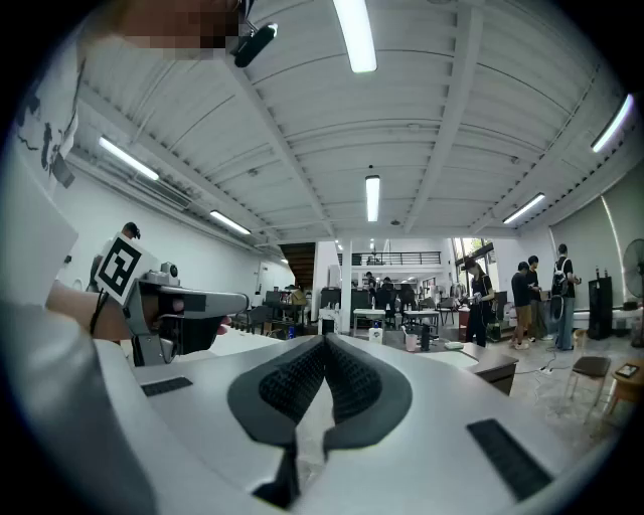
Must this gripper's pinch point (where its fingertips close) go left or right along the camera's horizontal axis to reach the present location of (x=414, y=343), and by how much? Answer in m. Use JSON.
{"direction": "right", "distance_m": 0.627}

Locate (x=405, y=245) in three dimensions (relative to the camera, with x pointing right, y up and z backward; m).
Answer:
(3.901, 0.625, -6.807)

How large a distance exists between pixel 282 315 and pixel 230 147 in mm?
4227

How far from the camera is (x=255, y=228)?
158.91 inches

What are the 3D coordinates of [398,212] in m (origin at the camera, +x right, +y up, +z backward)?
(1.780, 1.096, -3.317)

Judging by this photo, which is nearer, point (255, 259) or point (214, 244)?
point (214, 244)

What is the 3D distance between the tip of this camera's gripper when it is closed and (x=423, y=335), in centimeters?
116.4

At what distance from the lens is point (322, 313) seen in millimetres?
3566

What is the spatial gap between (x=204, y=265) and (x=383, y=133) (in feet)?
17.83

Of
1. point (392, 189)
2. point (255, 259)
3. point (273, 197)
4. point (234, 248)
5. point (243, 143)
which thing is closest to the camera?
point (243, 143)

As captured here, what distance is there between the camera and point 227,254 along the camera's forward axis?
4.88 m

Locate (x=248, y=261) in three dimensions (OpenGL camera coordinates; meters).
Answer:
(-3.049, -0.086, -5.757)

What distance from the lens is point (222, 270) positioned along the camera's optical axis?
466.6 centimetres

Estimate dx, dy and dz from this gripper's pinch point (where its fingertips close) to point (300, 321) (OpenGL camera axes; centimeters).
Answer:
(-69.9, -183.0, -426.0)

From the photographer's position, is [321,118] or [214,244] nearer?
[321,118]

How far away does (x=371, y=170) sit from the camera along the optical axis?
86.47 inches

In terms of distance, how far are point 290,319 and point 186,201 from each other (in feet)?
13.68

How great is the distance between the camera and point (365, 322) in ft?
13.01

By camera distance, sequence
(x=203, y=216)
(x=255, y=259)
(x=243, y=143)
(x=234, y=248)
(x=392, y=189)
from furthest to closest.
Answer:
(x=255, y=259)
(x=234, y=248)
(x=203, y=216)
(x=392, y=189)
(x=243, y=143)

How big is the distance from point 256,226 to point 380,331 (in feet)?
13.58

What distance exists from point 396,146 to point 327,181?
127.8cm

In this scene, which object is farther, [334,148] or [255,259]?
[255,259]

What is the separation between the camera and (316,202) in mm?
2962

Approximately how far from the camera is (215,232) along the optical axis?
4083mm

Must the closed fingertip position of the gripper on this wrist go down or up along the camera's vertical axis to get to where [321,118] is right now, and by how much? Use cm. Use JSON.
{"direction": "up", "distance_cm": 172.0}

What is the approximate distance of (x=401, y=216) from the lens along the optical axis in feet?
11.41

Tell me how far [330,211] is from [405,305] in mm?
3137
